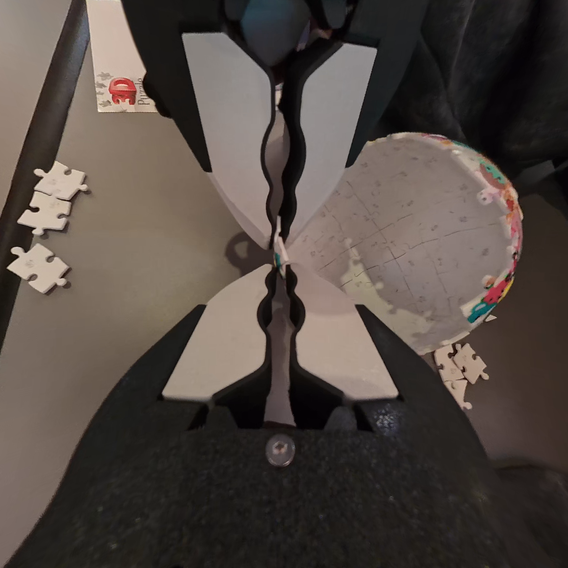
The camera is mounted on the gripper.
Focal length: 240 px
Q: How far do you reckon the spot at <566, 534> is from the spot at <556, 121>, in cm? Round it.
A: Roughly 34 centimeters.
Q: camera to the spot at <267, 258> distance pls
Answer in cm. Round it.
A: It's about 21 centimeters away.
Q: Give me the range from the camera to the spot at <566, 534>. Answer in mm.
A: Looks like 162 millimeters.
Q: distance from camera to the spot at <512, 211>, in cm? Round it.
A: It's about 9 centimeters away.
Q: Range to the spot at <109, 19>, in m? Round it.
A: 0.24 meters.
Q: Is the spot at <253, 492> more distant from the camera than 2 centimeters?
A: yes
